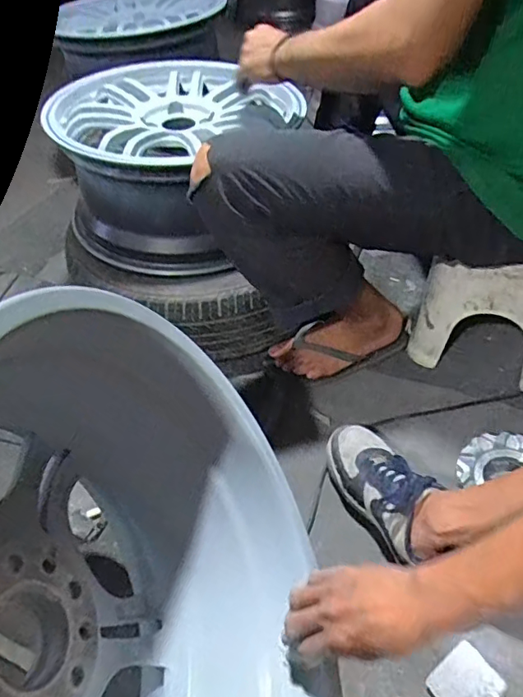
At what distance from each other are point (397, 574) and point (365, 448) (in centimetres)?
25.2

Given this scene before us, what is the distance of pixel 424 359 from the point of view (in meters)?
0.872

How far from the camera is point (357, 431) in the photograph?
74.3 centimetres

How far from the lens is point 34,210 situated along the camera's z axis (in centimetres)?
121.9

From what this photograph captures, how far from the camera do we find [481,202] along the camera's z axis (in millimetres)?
609

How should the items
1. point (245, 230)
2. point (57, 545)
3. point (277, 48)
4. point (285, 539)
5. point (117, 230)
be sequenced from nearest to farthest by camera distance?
point (57, 545) → point (285, 539) → point (245, 230) → point (277, 48) → point (117, 230)

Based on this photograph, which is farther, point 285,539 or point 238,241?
point 238,241

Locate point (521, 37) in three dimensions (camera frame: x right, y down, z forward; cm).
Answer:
(29.7, -35.5, 59.7)

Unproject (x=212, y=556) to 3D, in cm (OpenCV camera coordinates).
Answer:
(-5.4, 23.0, 57.9)

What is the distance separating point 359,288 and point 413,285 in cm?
25.0

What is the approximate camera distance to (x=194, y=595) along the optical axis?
1.879 feet

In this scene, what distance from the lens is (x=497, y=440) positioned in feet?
2.373

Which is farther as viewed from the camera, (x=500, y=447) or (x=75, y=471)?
(x=500, y=447)

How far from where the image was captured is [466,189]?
0.603m

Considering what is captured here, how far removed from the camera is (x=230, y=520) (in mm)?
578

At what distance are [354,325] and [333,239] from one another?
0.721 ft

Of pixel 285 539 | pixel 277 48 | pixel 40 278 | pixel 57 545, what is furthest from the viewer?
pixel 40 278

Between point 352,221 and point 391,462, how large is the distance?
0.313 meters

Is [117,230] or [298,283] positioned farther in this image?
[117,230]

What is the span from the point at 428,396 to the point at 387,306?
0.158m

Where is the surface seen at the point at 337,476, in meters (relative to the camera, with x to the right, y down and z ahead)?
(0.106, 0.178, 0.727)

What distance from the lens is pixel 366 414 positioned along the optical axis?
0.833 metres

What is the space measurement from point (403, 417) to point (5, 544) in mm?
570
